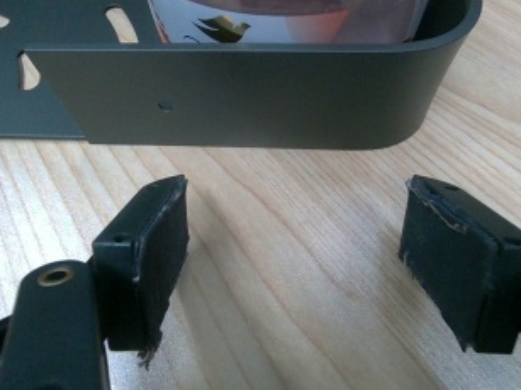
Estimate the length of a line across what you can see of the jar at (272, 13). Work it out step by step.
Actual size ≈ 7.6 cm
Edges: (153, 13), (421, 13)
Size in pixels = 421 − 153 = 268 px
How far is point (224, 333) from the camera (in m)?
0.10
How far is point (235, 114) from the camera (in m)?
0.11
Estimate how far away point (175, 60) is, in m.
0.10
